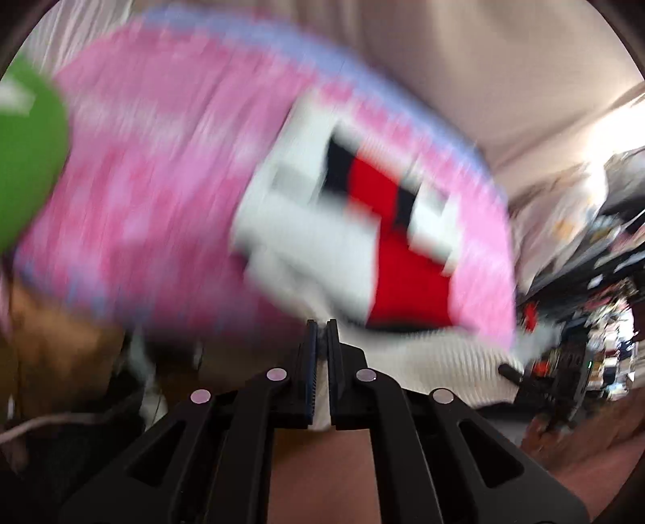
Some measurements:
Of the spot at pixel (433, 251) and the spot at pixel (514, 234), the one nearer the lens is the spot at pixel (433, 251).
The spot at pixel (412, 239) appears at a camera distance of 45.2 centimeters.
Depth comparison of the spot at pixel (138, 115) and the spot at pixel (417, 319): the farther is the spot at pixel (417, 319).
The estimated depth of the spot at pixel (159, 143) from the camera is 25.7 centimeters.
From where the picture was taken, the spot at pixel (431, 186) is about 55.6 centimeters away.
